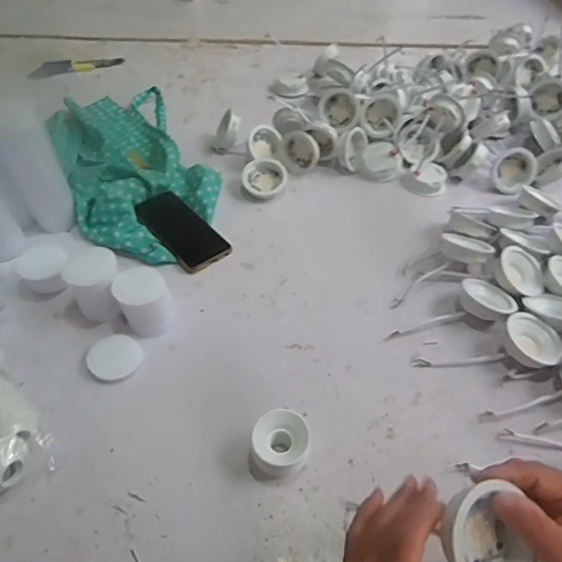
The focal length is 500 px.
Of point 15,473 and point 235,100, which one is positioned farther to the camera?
point 235,100

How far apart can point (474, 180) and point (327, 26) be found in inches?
25.91

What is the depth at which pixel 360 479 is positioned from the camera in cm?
51.1

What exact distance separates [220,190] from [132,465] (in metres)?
0.448

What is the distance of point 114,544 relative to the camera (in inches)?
18.22

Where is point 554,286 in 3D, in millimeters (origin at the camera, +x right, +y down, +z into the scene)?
(360, 7, 656)

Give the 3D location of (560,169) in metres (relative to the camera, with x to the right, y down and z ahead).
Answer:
(0.461, -0.183, 0.823)

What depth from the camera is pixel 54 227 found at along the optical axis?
749 mm

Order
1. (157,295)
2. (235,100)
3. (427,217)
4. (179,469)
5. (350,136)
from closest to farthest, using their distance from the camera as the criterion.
(179,469), (157,295), (427,217), (350,136), (235,100)

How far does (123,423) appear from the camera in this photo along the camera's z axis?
53.9cm

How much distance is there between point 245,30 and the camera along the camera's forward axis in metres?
1.281

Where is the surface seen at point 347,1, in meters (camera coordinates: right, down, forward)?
(0.182, -0.760, 1.358)

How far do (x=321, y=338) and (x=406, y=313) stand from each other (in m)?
0.121

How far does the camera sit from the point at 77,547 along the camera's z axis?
46.1 cm

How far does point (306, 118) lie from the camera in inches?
33.91

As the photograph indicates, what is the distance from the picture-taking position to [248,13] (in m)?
1.324

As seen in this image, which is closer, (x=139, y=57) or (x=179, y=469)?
(x=179, y=469)

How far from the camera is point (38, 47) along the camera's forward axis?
1.117 metres

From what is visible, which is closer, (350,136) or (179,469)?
(179,469)

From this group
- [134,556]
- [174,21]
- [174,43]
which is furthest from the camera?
[174,21]

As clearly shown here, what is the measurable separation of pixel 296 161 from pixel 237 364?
411 mm

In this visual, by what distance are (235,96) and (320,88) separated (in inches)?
6.91

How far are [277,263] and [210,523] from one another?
1.174 ft
